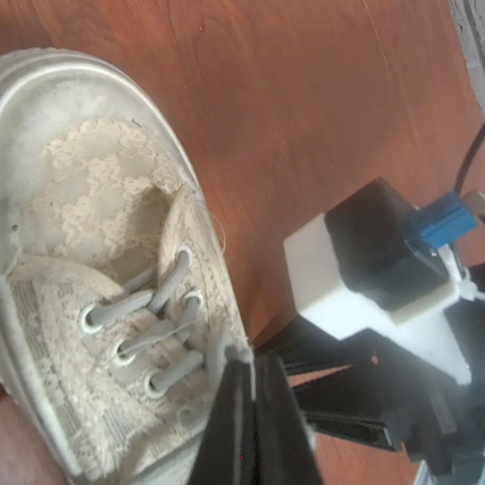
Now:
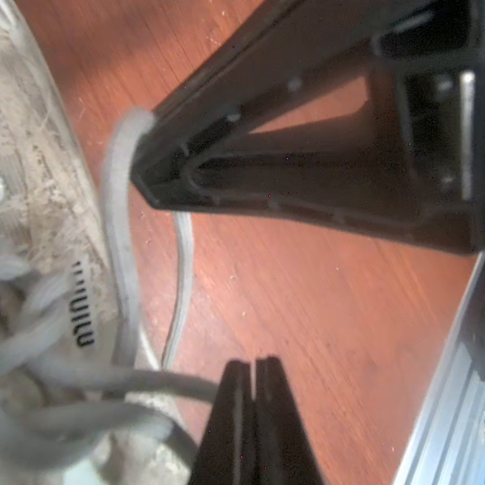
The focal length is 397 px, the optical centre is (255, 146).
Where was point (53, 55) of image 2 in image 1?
hidden
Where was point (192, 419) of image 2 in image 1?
hidden
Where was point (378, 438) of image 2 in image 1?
out of view
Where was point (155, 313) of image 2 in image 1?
hidden
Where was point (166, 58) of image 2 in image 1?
[245, 179]
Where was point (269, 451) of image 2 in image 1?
on the gripper
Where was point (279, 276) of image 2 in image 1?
hidden
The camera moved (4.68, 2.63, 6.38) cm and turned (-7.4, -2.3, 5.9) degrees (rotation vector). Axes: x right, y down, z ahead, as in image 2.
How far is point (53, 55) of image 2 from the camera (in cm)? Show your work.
In image 1: hidden, so can't triangulate
Estimated depth ~ 15.8 cm
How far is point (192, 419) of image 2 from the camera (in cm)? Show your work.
In image 1: hidden, so can't triangulate
Estimated depth ~ 17.0 cm
